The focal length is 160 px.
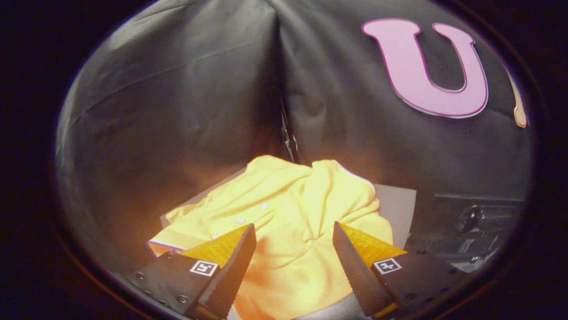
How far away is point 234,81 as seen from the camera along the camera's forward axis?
387 millimetres

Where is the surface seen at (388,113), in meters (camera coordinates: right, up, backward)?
(0.227, 0.118, -0.292)

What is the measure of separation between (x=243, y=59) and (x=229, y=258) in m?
0.493

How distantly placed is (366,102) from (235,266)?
38.7 cm

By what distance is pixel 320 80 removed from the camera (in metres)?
0.349

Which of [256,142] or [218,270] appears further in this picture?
[256,142]

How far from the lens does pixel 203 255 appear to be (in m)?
0.081

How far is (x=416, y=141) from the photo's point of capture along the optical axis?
0.274m

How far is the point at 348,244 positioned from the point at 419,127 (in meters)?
0.331

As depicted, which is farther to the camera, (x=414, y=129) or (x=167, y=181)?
(x=167, y=181)

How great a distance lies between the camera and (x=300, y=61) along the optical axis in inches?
13.83

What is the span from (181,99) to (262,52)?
0.911 feet

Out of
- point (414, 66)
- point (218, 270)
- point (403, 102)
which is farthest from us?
point (403, 102)

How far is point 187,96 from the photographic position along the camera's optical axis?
1.161ft

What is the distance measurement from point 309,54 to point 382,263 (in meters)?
0.451

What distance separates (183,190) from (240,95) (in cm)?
36.2

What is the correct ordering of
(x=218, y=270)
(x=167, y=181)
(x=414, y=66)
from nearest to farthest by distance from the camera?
1. (x=218, y=270)
2. (x=414, y=66)
3. (x=167, y=181)

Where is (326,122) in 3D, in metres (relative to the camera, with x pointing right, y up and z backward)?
(0.111, 0.113, -0.412)

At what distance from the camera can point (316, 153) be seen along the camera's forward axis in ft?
1.608

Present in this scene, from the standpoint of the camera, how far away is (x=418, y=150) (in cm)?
28.0

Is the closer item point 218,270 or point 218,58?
point 218,270

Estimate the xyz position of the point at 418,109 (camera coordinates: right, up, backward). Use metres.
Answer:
(0.279, 0.124, -0.242)

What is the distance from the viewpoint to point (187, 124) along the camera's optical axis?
383 mm
